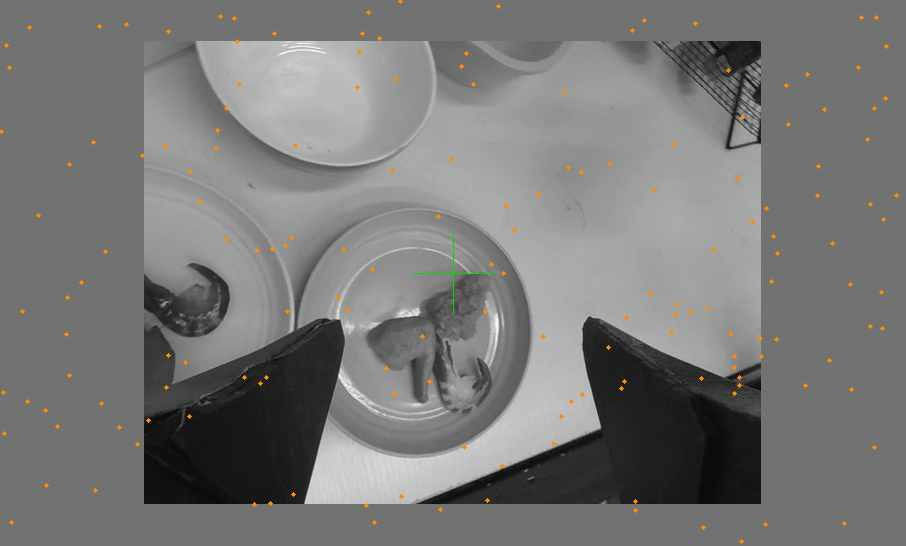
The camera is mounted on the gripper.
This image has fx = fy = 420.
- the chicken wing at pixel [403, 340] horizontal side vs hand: Left
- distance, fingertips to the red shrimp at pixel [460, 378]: 8.6 in
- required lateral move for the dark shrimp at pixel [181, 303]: Left
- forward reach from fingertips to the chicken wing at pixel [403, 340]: 3.6 in
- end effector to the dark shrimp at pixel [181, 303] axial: 3.3 in
